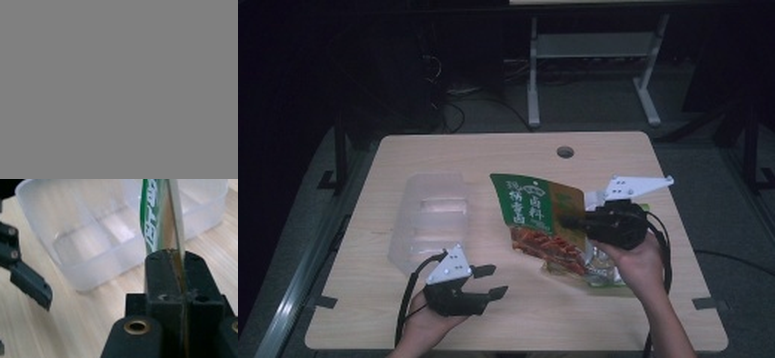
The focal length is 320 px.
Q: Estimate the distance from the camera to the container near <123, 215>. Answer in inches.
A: about 18.3 inches
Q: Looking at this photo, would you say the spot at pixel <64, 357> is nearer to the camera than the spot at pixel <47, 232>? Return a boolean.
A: true
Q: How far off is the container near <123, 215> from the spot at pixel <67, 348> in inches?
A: about 8.5 inches
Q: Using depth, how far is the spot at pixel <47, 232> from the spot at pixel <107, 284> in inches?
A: about 4.9 inches
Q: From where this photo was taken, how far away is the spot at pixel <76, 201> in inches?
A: about 17.4 inches
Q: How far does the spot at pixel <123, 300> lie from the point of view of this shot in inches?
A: about 14.0 inches
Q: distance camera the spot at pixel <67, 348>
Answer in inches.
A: about 12.9 inches
